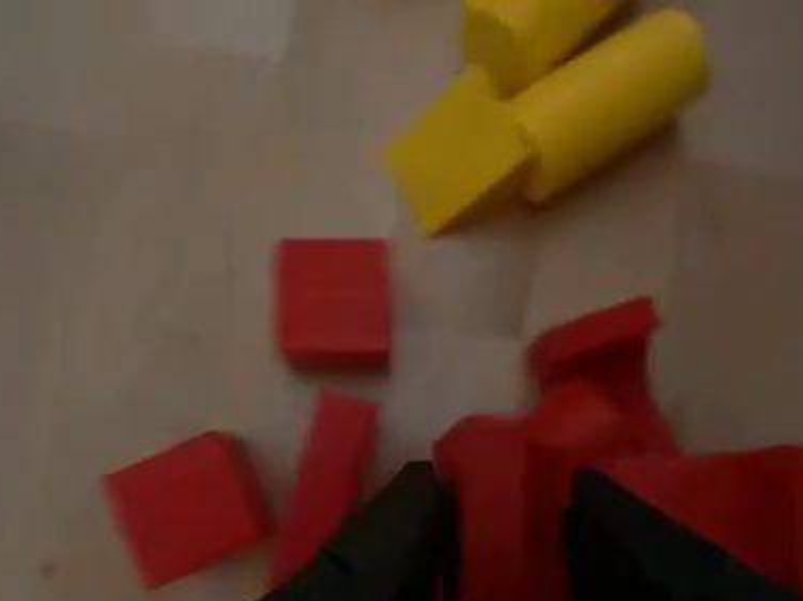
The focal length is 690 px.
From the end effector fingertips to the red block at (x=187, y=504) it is 0.09 m.
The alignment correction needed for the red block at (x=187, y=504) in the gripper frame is 0.07 m left and 0.03 m down.
